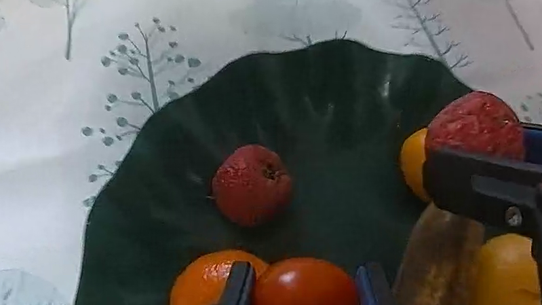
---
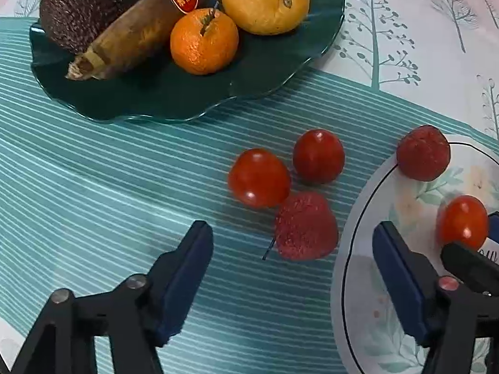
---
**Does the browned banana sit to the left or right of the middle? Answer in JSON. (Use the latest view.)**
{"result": "left"}

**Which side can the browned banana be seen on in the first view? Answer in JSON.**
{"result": "right"}

